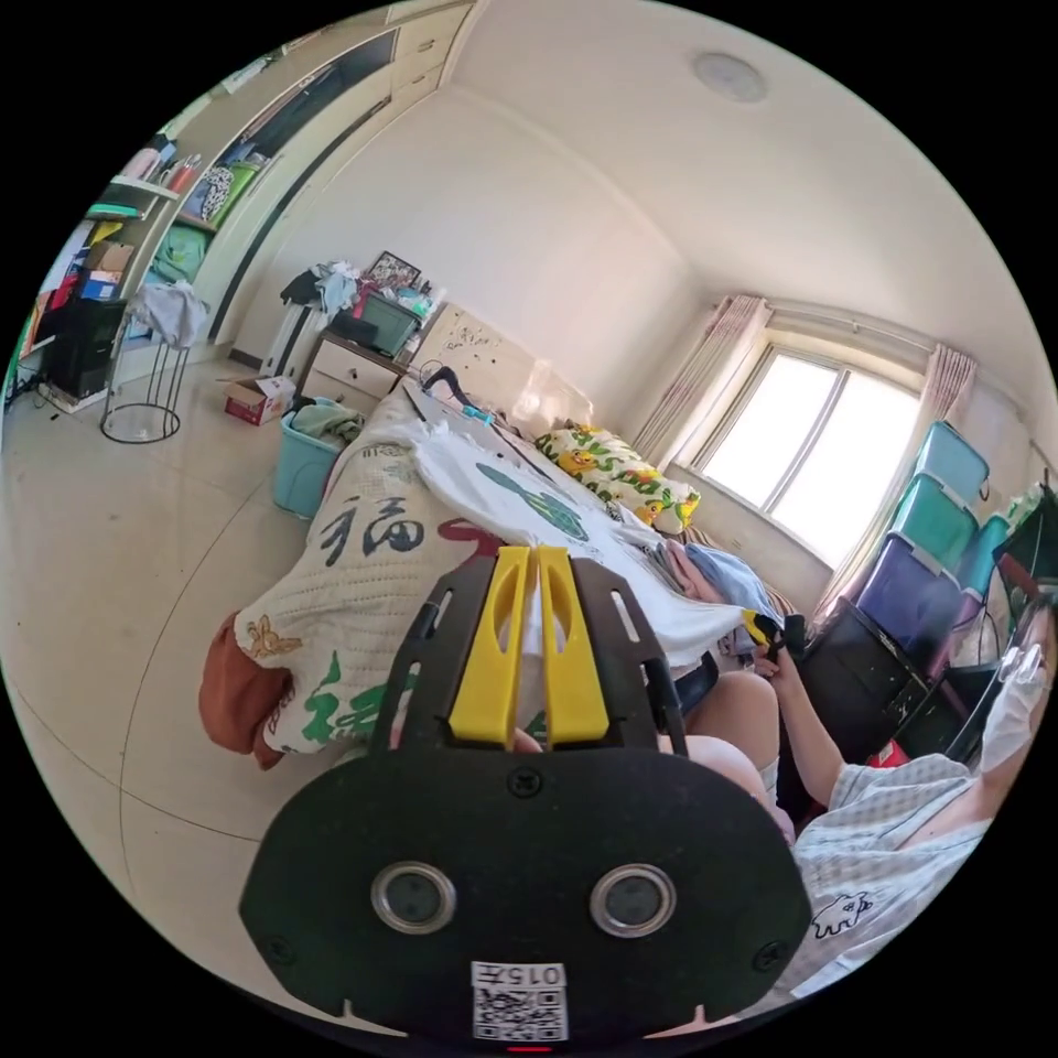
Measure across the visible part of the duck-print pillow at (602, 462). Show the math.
Real size: about 115.9 cm
Endpoints: (555, 430), (689, 523)
Apparent size = sqrt((689 - 555)^2 + (523 - 430)^2) = 163 px
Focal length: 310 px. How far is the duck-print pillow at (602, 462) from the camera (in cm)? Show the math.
Depth = focal length * real size / apparent size = 310 * 115.9 / 163 = 220.4 cm
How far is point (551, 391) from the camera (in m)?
2.756
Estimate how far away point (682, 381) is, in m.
2.635
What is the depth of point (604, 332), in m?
2.620
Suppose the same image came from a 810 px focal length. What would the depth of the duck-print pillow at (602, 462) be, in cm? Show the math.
Depth = focal length * real size / apparent size = 810 * 115.9 / 163 = 575.9 cm
